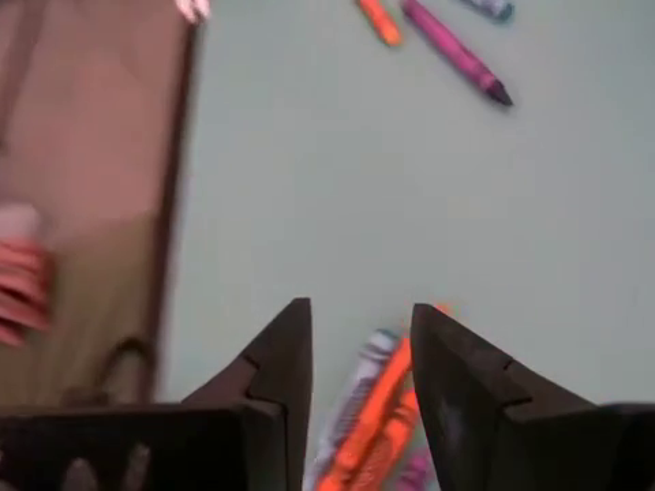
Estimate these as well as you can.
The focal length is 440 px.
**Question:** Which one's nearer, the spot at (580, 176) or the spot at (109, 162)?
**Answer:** spot at (580, 176)

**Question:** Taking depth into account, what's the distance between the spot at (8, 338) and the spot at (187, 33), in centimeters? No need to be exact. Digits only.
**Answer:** 22

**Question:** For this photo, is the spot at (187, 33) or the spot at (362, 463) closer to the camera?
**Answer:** spot at (362, 463)

